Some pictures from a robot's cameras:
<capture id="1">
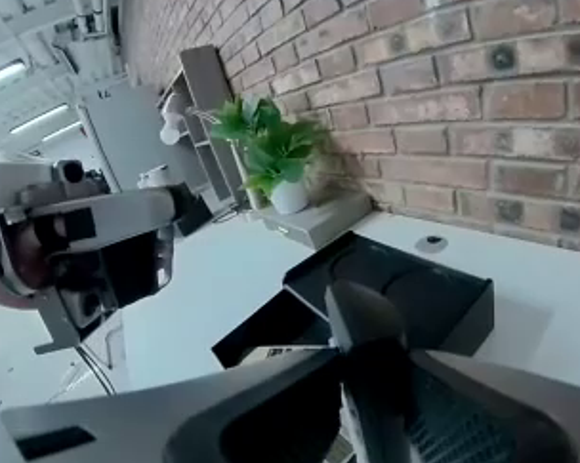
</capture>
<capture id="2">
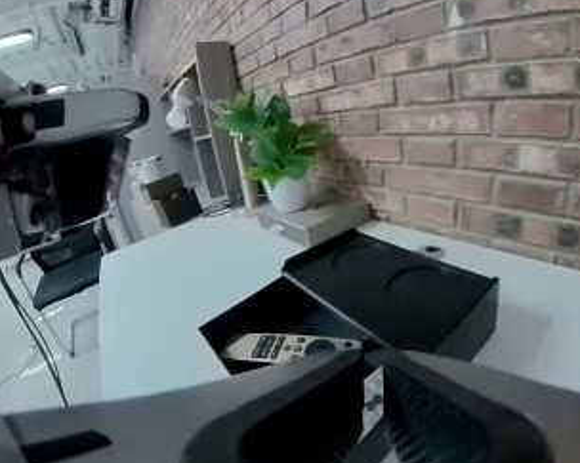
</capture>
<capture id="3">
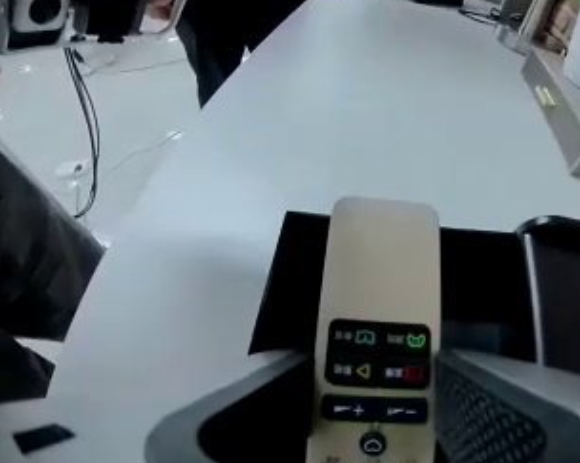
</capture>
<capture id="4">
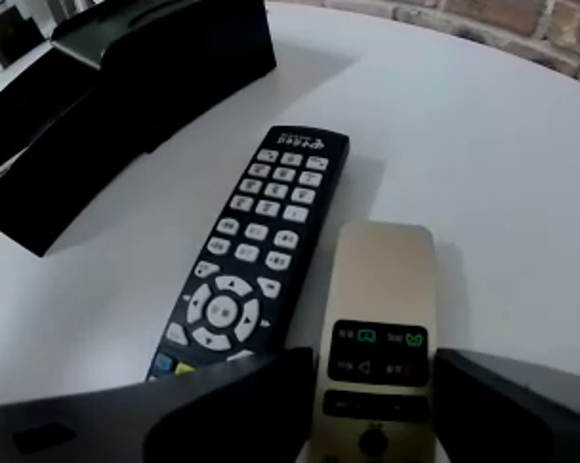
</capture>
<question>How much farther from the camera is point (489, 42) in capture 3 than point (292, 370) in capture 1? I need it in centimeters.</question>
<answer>30.3</answer>
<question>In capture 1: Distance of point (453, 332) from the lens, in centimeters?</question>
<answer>22.6</answer>
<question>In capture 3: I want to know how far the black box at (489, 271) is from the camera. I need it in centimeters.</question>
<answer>14.3</answer>
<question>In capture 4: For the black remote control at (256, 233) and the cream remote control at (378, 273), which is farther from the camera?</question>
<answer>black remote control</answer>
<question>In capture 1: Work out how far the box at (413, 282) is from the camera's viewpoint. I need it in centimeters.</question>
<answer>31.5</answer>
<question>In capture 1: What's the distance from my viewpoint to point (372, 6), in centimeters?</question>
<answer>39.7</answer>
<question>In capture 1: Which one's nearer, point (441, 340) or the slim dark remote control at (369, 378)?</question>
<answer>slim dark remote control at (369, 378)</answer>
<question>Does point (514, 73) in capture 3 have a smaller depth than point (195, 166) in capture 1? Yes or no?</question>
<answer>yes</answer>
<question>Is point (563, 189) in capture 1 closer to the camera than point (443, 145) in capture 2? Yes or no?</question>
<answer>yes</answer>
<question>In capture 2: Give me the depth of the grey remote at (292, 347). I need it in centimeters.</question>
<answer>32.8</answer>
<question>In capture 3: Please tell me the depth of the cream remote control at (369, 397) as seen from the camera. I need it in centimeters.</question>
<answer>9.4</answer>
